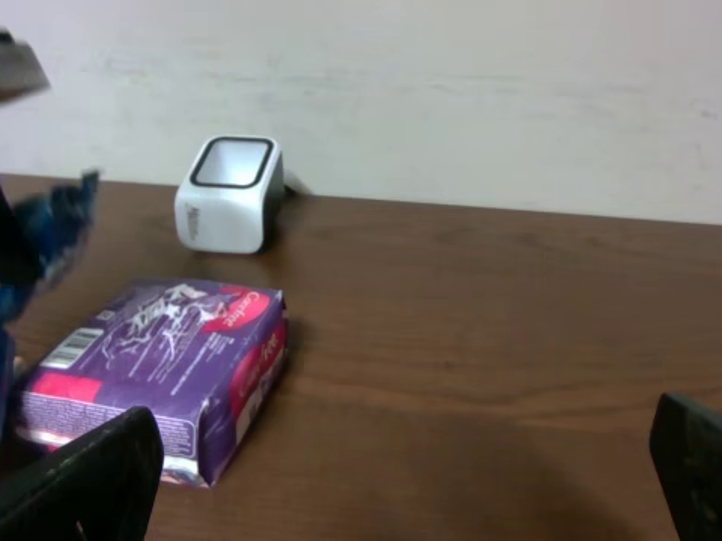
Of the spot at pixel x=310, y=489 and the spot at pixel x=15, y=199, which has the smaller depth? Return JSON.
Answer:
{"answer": "spot at pixel x=310, y=489"}
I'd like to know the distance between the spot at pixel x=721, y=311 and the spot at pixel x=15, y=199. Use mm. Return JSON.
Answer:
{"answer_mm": 772}
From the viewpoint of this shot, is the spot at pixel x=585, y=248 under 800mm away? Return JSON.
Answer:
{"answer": true}
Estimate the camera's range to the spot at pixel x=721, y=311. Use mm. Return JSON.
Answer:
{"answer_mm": 401}
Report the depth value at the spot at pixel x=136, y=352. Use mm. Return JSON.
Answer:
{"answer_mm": 285}
